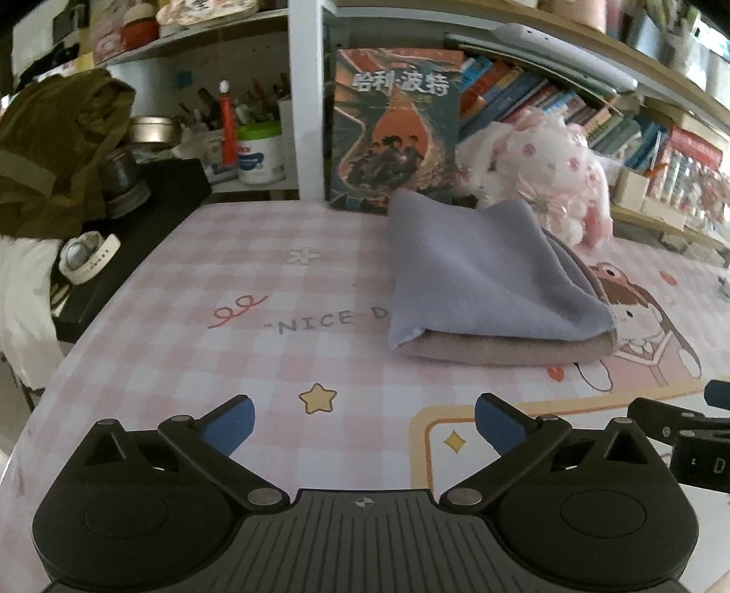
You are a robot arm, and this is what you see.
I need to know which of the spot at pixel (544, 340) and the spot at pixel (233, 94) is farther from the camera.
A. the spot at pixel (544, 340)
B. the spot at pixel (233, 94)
B

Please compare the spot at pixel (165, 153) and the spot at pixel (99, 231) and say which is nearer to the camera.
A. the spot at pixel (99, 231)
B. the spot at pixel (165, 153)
A

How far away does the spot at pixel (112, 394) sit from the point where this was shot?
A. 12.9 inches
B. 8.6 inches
B

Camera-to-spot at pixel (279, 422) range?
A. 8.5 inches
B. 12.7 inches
A

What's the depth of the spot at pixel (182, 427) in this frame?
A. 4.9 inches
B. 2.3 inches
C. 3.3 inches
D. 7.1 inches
C

